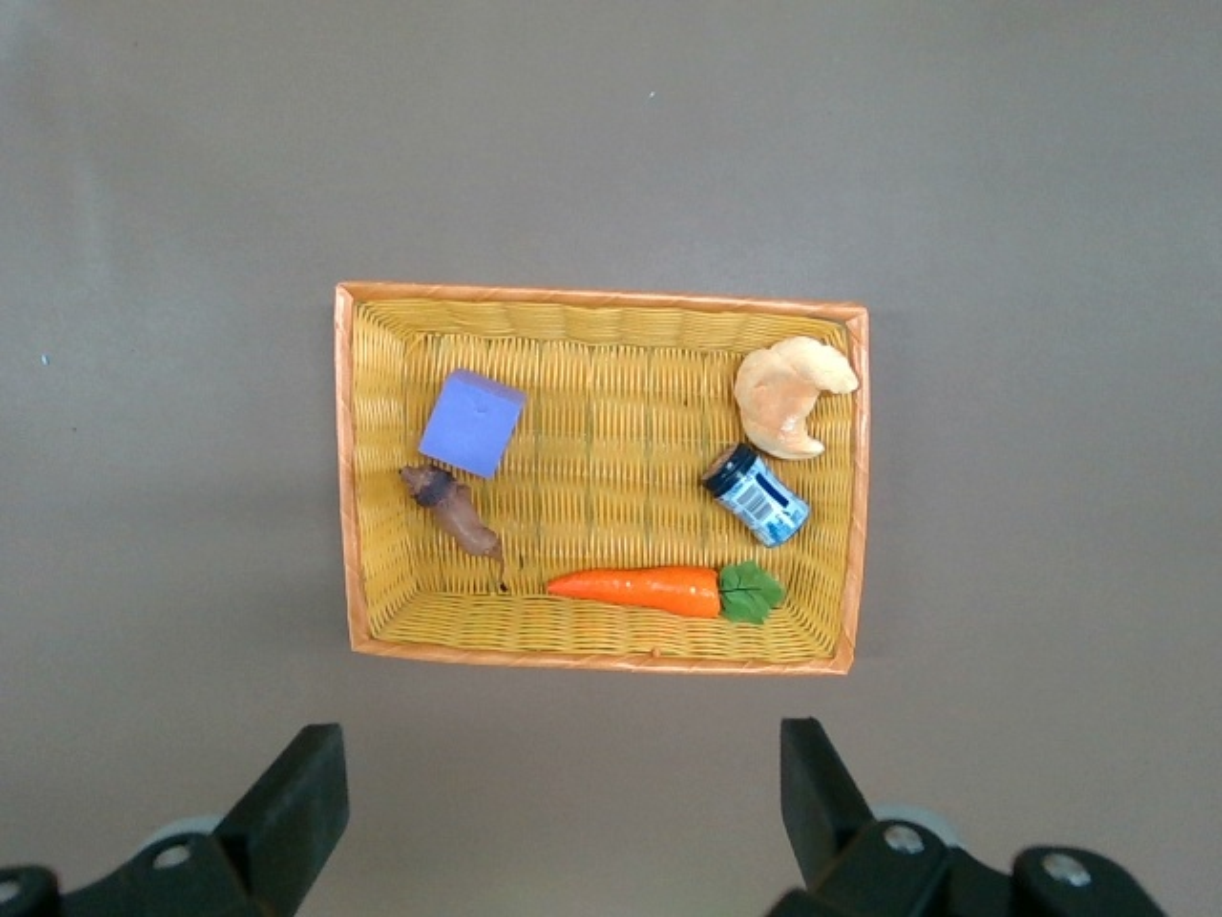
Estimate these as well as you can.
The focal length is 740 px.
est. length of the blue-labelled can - 84 mm
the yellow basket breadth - 394 mm
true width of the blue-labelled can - 41 mm
